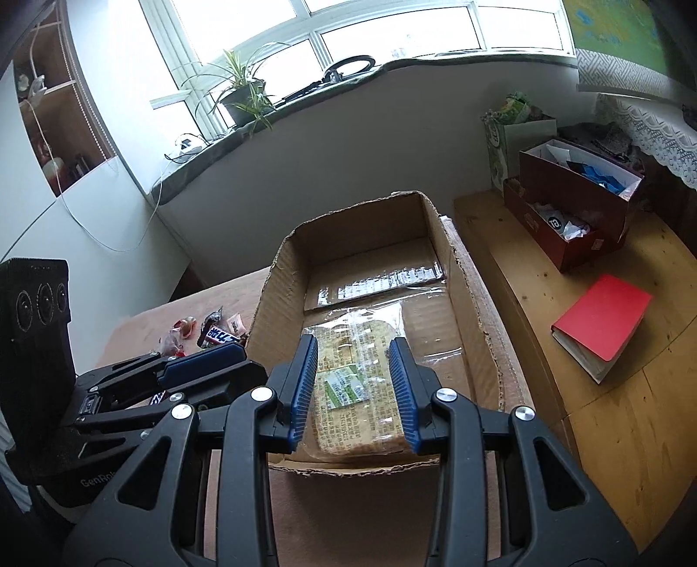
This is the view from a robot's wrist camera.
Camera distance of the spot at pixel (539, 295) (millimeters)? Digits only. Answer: 453
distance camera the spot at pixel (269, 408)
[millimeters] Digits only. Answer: 73
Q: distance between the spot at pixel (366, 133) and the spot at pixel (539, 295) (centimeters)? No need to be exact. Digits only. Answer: 58
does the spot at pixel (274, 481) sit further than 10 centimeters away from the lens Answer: Yes
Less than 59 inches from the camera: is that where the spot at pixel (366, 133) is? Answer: Yes
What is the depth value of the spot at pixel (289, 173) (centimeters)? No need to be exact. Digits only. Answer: 72
